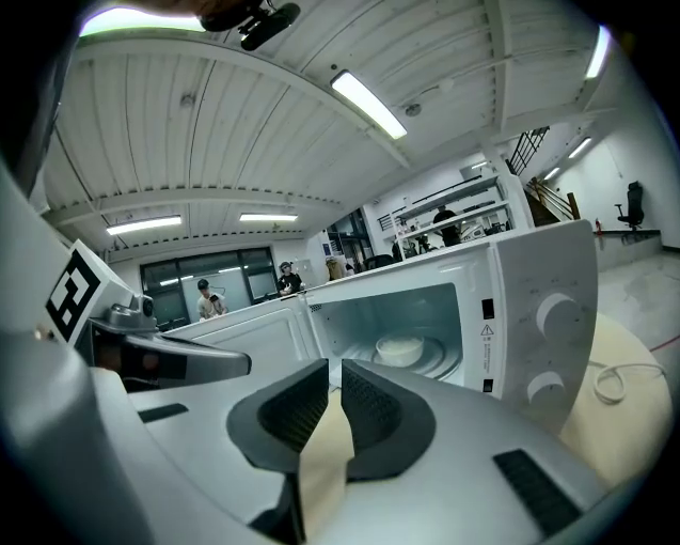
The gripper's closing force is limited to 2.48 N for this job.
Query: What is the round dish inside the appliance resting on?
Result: The turntable plate
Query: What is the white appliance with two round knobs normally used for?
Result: Heating food
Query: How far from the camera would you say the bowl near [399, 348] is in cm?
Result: About 29.1 centimeters
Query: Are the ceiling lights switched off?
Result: No, they are on
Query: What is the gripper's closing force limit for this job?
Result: The closing force limit is 2.48 N.
